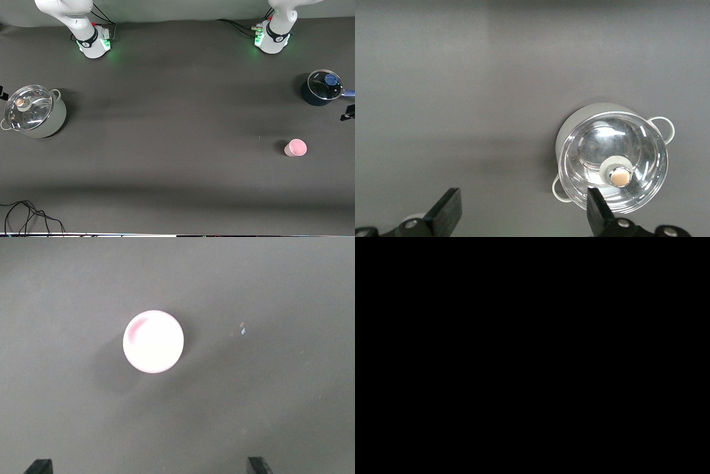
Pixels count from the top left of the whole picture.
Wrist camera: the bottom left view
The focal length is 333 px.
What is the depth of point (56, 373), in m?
0.476
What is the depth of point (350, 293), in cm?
54.8
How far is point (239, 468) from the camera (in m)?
0.553
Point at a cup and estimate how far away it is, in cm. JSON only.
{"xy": [153, 340], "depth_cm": 44.5}
